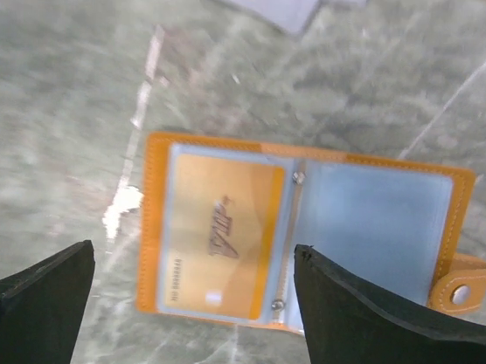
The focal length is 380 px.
In the approach direction, what's the distance between the fingertips and the card holder seen at (304, 232)?
=> approximately 34 millimetres
Relative to the gripper, how far over to the left or right is the card holder seen at (304, 232)?
=> 57 millimetres right
